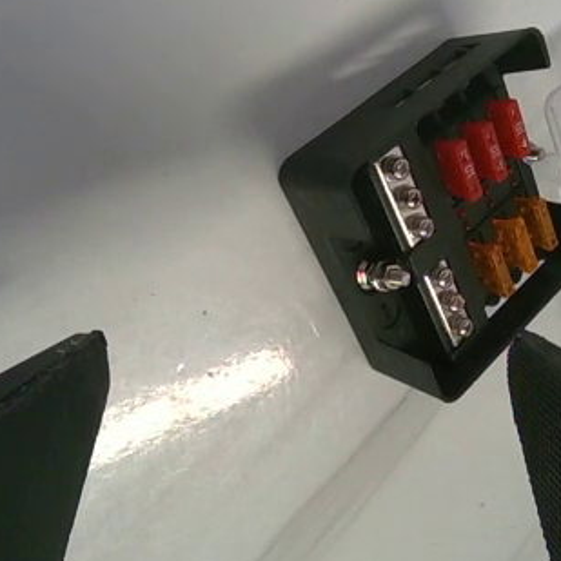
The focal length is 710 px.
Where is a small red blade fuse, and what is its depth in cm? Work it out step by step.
Location: (507, 111)
Opposite edges: (501, 100), (521, 158)
Apparent size = sqrt((521 - 501)**2 + (158 - 100)**2) = 61 px
Physical size ~ 1.9 cm
Depth = focal length * physical size / apparent size = 710 * 1.9 / 61 = 22.1 cm
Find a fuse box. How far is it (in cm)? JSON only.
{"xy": [438, 242], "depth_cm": 21.0}
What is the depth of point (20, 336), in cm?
17.3
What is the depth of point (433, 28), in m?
0.233
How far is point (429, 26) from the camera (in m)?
0.232
